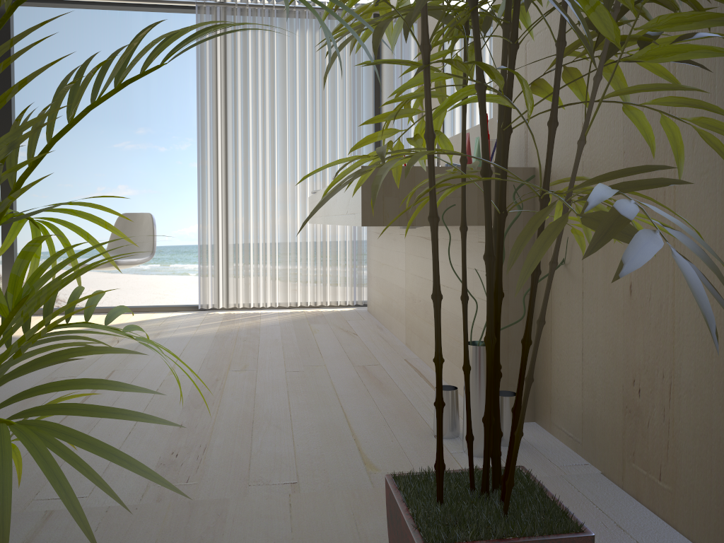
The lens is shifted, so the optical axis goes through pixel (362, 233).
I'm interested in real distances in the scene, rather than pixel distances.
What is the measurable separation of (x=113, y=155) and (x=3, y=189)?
10294mm

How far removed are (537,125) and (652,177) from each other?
1.97 feet

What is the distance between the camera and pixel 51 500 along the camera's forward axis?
1.38m

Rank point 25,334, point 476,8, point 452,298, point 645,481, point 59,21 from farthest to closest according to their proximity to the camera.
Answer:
point 59,21 > point 452,298 > point 645,481 > point 476,8 > point 25,334

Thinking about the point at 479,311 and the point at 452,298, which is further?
the point at 452,298

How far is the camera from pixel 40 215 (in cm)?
1321

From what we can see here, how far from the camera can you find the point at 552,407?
1787 mm

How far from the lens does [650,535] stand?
4.00ft

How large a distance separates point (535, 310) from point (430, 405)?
0.49 m

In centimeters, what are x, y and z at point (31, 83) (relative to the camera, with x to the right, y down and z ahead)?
(-691, -315, 1309)

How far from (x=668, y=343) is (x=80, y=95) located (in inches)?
45.8

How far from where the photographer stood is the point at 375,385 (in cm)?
233

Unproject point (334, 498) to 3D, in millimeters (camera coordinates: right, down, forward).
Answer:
(-60, 586, 1389)

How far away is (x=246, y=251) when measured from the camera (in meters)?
4.22

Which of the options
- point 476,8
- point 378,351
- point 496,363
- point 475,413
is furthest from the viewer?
point 378,351

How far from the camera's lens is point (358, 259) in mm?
4363

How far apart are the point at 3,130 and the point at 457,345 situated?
3430 millimetres

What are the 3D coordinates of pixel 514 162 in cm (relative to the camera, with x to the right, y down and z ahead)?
(50, -23, 205)

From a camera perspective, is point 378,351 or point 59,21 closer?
point 378,351

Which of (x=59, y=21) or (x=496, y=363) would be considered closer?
(x=496, y=363)

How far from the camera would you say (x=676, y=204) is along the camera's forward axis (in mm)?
1239

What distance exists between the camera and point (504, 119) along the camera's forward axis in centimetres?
77

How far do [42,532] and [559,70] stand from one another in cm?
128
